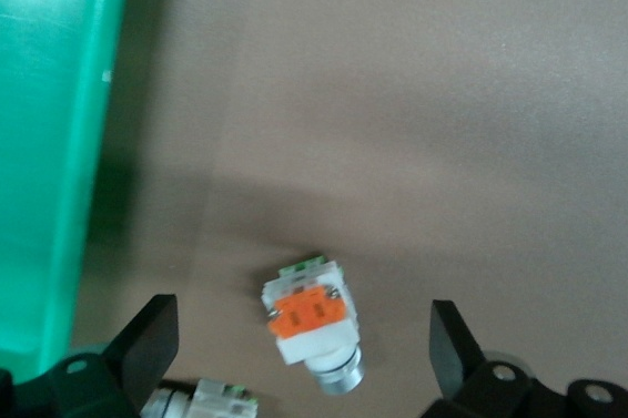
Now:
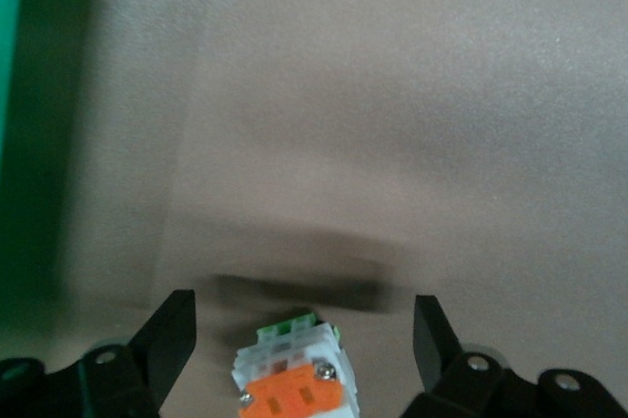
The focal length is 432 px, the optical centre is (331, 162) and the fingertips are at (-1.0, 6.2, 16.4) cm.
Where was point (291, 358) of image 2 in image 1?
[306, 284]
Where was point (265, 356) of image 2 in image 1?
[287, 284]
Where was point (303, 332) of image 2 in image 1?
[315, 268]
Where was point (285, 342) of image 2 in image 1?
[301, 275]
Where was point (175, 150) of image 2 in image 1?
[219, 129]
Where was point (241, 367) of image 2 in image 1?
[268, 293]
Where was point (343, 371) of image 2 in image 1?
[345, 295]
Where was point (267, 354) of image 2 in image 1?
[288, 283]
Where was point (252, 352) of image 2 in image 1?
[276, 283]
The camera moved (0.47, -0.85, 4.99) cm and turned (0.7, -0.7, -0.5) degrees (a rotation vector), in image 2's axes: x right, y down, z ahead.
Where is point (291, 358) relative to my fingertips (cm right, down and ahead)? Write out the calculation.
Same point in image 1: (306, 284)
Lens distortion: small
Corrected for the turn = (306, 284) rotated by (-0.7, 0.7, 0.5) degrees = (310, 289)
Disparity in y = 289 − 358 = -69 px
Pixels from centre = 289 − 162 = 127 px
Depth = (focal length × move down − pixels from centre × move ahead) / disparity = (432 × (-0.85) − 127 × 4.99) / (-69) = (-367.2 − 633.73) / (-69) = -1000.93 / (-69) = 14.5 cm
Right of the camera = (x − centre x) × depth / focal length = (291 − 331) × 14.5 / 432 = -1.3 cm
Down from the camera = (y − centre y) × depth / focal length = (358 − 162) × 14.5 / 432 = 6.6 cm
Offset = (right, down, depth) − fingertips = (-1.3, 6.6, 14.5) − (-1.0, 6.2, 16.4) = (-0.3, 0.4, -1.9) cm
Between the fingers? yes
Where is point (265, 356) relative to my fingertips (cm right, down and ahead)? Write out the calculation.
Same point in image 1: (287, 284)
Lens distortion: small
Corrected for the turn = (287, 284) rotated by (-0.7, 0.7, 0.5) degrees = (291, 289)
Disparity in y = 289 − 356 = -67 px
Pixels from centre = 289 − 162 = 127 px
Depth = (focal length × move down − pixels from centre × move ahead) / disparity = (432 × (-0.85) − 127 × 4.99) / (-67) = (-367.2 − 633.73) / (-67) = -1000.93 / (-67) = 14.9 cm
Right of the camera = (x − centre x) × depth / focal length = (265 − 331) × 14.9 / 432 = -2.3 cm
Down from the camera = (y − centre y) × depth / focal length = (356 − 162) × 14.9 / 432 = 6.7 cm
Offset = (right, down, depth) − fingertips = (-2.3, 6.7, 14.9) − (-1.0, 6.2, 16.4) = (-1.3, 0.5, -1.5) cm
Between the fingers? yes
